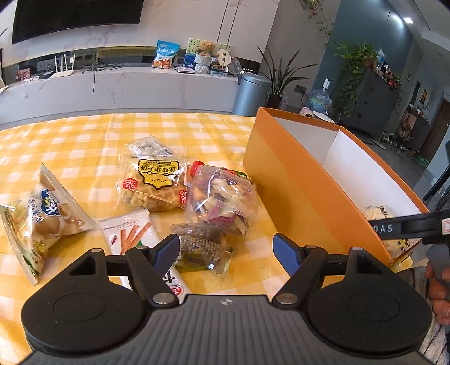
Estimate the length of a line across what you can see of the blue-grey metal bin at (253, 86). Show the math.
True span: about 23.0 cm
Opposite edges: (237, 92), (266, 98)
Span in pixels = sqrt((266 - 237)^2 + (98 - 92)^2) = 30 px
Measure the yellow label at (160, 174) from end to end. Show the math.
True span: about 4.5 cm
Opposite edges: (139, 174), (174, 175)
Span in pixels = sqrt((174 - 139)^2 + (175 - 174)^2) = 35 px
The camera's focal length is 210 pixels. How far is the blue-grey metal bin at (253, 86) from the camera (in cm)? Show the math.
Distance = focal length * true span / span in pixels = 210 * 23.0 / 30 = 161.0 cm
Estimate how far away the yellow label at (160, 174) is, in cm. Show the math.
Distance = focal length * true span / span in pixels = 210 * 4.5 / 35 = 27.0 cm
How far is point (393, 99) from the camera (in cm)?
217.0
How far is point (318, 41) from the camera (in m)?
1.682
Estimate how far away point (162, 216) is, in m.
0.253
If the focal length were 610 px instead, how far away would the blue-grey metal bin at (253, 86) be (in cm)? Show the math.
Distance = focal length * true span / span in pixels = 610 * 23.0 / 30 = 467.7 cm
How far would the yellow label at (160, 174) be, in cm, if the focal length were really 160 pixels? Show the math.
Distance = focal length * true span / span in pixels = 160 * 4.5 / 35 = 20.6 cm
